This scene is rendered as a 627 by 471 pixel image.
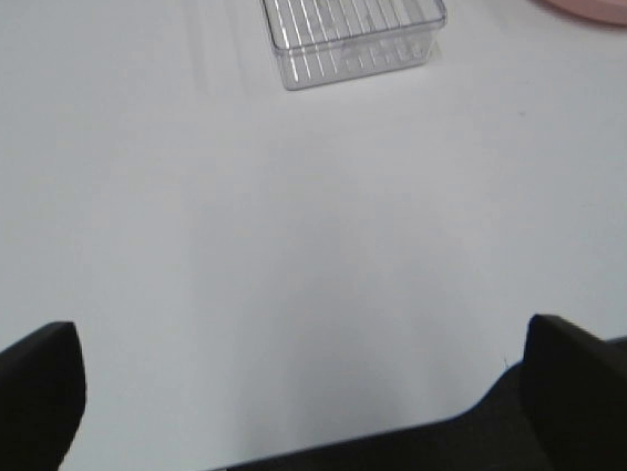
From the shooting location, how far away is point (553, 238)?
0.38m

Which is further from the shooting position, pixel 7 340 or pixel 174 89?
pixel 174 89

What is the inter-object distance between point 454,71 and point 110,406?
0.35 metres

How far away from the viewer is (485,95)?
0.43 metres

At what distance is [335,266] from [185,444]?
0.468 ft

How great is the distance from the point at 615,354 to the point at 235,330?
0.28 metres

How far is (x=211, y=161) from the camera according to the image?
1.346 feet

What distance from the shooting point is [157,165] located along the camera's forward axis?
0.41 metres

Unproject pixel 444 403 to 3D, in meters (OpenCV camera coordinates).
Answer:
(0.078, 0.100, 0.333)

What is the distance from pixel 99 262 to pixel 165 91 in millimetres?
152

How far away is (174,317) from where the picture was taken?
359 mm

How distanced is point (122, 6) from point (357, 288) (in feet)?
1.09

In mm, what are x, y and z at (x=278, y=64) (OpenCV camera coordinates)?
(-27, -134, 426)

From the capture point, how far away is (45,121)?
1.405 ft

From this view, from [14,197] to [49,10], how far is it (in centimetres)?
19.1

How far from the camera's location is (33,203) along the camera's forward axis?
1.302 ft

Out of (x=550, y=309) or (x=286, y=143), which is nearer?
(x=550, y=309)

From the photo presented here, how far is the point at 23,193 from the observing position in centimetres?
40.1

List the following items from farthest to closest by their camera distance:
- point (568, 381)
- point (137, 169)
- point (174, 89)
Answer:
point (174, 89), point (137, 169), point (568, 381)

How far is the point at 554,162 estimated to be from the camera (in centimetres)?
40.4

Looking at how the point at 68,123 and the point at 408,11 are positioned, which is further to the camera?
the point at 408,11

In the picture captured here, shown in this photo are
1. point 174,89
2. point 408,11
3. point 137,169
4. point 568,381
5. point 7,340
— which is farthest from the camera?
point 408,11

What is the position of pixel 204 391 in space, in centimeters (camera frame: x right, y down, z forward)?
(-6.7, 9.5, 33.8)
